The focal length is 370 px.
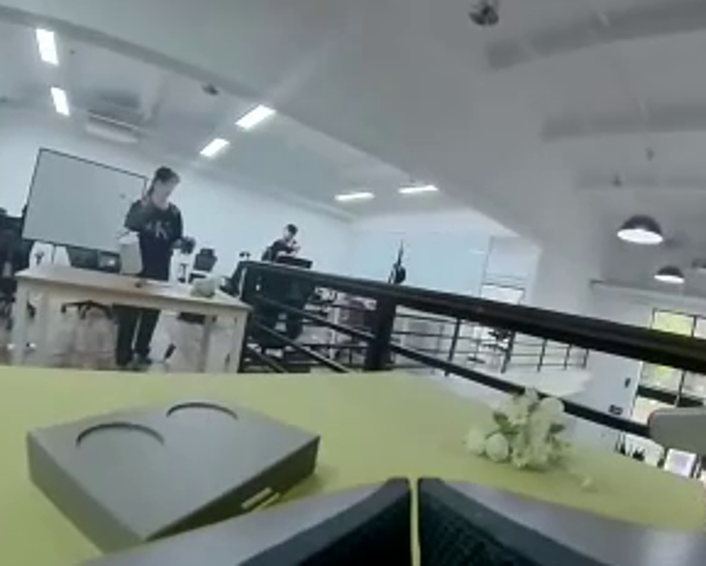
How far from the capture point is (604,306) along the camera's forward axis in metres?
5.367

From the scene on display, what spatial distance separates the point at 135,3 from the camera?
6.023ft

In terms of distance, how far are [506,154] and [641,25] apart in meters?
1.985

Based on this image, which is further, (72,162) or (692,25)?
(72,162)

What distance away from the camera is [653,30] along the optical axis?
6.928ft

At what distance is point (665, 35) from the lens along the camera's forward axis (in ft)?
6.803

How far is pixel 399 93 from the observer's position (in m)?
3.039

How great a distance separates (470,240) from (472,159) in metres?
2.136

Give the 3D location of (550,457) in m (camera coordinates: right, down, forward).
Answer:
(0.300, 0.271, 0.482)

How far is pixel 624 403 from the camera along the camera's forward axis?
576.5 cm

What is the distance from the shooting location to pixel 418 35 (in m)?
3.000

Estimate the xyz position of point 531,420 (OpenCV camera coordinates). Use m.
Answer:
(0.265, 0.208, 0.491)

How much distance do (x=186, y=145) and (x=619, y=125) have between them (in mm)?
5978

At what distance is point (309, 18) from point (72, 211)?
9.194ft

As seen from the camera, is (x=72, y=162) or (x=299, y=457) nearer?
(x=299, y=457)

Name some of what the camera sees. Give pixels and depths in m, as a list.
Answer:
- box (164, 464): 0.285 m

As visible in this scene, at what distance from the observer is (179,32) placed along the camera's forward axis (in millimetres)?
2027

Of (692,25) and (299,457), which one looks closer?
(299,457)
